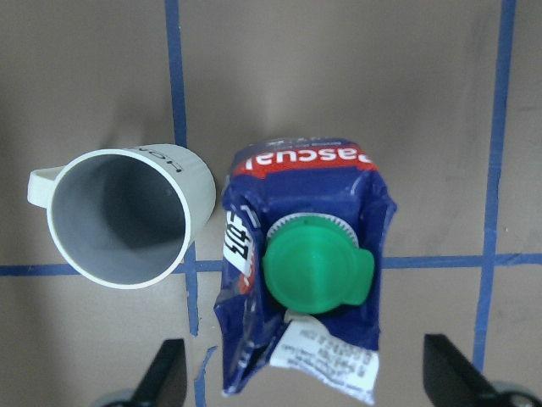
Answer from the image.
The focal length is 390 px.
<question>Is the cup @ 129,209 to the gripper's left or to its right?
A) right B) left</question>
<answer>B)</answer>
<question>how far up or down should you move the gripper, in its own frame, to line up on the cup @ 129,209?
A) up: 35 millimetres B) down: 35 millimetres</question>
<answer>A)</answer>
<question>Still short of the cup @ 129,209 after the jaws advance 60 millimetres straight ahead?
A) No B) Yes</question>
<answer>B)</answer>
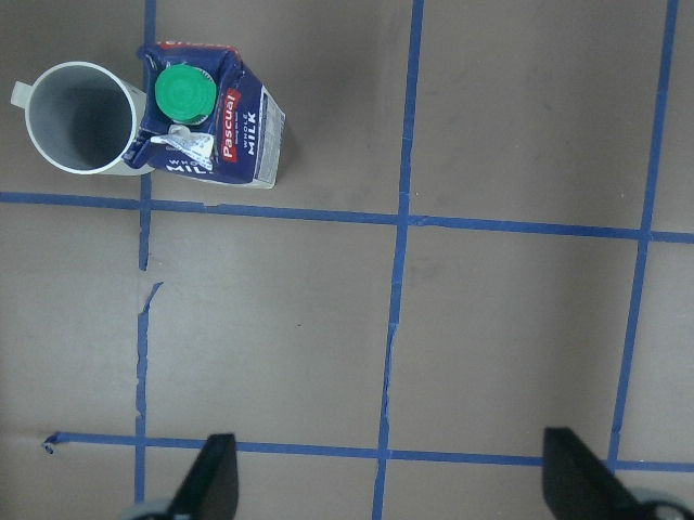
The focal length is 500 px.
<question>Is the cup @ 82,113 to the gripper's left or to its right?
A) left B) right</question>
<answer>A)</answer>
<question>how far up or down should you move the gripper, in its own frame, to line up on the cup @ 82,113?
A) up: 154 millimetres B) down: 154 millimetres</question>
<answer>A)</answer>
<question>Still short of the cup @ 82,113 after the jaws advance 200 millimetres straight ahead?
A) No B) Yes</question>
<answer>B)</answer>
